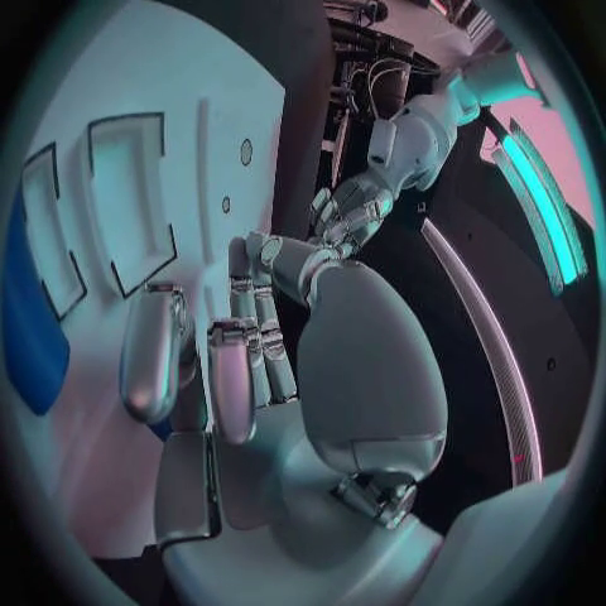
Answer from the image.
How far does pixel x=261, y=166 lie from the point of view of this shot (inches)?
~7.3in
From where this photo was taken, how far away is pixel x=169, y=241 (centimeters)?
~8.3cm
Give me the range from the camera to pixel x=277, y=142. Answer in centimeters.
~20.4cm
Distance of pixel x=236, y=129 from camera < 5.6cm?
nope
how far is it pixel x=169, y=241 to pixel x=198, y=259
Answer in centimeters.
~5.2cm
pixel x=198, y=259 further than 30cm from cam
nope
